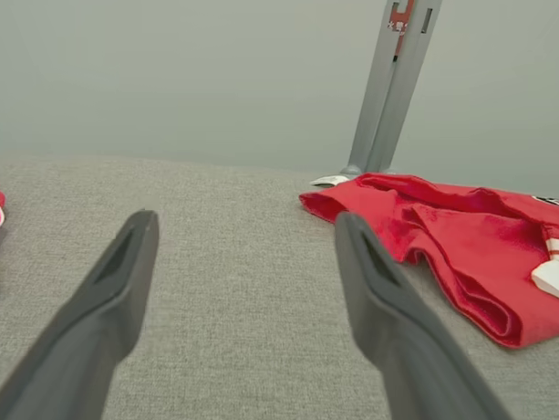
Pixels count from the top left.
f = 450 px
1. For this image, is the spot at pixel (x=414, y=388) less than 5cm away from the camera?
no
2. The spot at pixel (x=268, y=372) is how far from the camera?
That's 22.9cm.
3. How far is the spot at pixel (x=241, y=253) from me, looking through this camera?
Depth: 30.5cm.
4. Where along the depth axis is the spot at pixel (x=142, y=132), counting from the camera?
Roughly 71.1cm from the viewpoint.
5. how far between the spot at pixel (x=241, y=253) and the spot at pixel (x=384, y=348)
The distance is about 22.8cm.
